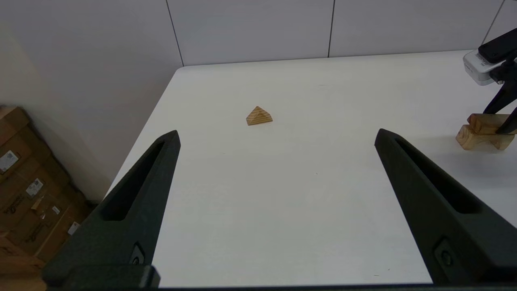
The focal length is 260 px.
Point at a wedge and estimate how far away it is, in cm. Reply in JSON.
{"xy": [259, 116], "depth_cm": 49.3}
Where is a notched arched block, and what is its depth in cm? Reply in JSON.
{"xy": [469, 141], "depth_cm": 40.1}
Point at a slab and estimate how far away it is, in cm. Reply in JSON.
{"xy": [486, 122], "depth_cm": 38.2}
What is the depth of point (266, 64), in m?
0.696
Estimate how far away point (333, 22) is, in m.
0.651
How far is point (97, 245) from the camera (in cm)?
6.6
